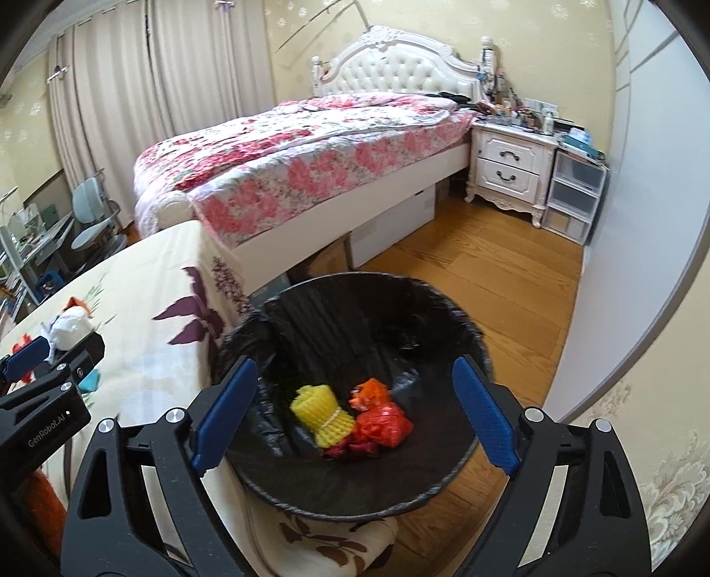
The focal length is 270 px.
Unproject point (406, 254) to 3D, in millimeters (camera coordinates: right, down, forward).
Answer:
(242, -153, 1297)

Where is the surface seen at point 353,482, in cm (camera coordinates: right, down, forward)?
(-0.3, 17.5, 19.9)

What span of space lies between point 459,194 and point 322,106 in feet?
3.730

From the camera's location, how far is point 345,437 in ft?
0.884

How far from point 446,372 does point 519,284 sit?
1005 mm

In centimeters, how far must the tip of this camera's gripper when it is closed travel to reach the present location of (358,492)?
14.2

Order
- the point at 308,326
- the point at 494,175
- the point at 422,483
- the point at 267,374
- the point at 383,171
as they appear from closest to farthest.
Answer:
the point at 422,483 < the point at 267,374 < the point at 308,326 < the point at 383,171 < the point at 494,175

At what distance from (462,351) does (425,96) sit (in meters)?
1.628

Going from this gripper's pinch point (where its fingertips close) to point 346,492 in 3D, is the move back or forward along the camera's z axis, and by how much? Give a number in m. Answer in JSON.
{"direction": "forward", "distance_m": 0.052}

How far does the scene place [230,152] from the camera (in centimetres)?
65.7

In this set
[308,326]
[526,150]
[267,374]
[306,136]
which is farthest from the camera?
[526,150]

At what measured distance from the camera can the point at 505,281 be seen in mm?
1090

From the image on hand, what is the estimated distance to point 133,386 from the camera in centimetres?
15.5

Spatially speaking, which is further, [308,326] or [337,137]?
[337,137]

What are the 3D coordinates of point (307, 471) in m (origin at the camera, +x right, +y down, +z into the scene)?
(-0.048, 0.181, 0.221)

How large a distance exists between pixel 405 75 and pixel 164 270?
7.416ft

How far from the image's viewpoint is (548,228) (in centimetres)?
136.7

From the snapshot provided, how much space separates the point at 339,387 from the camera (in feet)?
1.070

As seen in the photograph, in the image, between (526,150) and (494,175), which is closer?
(526,150)

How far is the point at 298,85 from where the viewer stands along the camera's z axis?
2514 mm

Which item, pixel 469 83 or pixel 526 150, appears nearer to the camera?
pixel 526 150

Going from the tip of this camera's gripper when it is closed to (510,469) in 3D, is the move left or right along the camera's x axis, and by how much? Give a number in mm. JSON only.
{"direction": "right", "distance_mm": 40}

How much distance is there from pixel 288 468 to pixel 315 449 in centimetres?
5.2

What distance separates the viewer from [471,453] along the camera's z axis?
16.5cm

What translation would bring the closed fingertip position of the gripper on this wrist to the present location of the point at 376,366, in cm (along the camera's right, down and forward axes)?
(2.7, 7.0, 22.5)

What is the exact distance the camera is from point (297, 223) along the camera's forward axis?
2.721 feet

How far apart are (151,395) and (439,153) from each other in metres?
1.448
